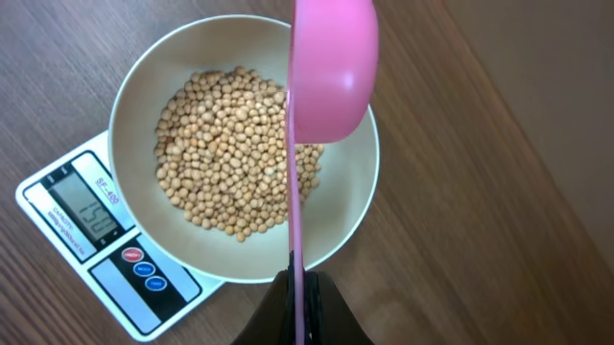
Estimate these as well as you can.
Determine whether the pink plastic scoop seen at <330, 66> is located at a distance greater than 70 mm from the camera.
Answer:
Yes
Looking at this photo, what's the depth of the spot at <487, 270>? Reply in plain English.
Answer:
The distance from the camera to the spot at <487, 270> comes out to 371 mm.
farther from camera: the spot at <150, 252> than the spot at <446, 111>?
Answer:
No
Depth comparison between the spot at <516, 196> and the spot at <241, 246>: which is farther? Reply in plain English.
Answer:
Of the spot at <516, 196> and the spot at <241, 246>, the camera is farther from the spot at <516, 196>.
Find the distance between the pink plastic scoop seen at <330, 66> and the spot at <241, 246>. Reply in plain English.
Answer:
The 3D distance between the pink plastic scoop seen at <330, 66> and the spot at <241, 246> comes to 162 mm.
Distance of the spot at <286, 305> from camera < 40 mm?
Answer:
No
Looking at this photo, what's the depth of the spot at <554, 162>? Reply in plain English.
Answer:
Along the camera's viewing axis, the spot at <554, 162> is 414 mm out.
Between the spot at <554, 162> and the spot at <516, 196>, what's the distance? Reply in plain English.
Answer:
Straight-line distance, the spot at <554, 162> to the spot at <516, 196>: 79 mm.
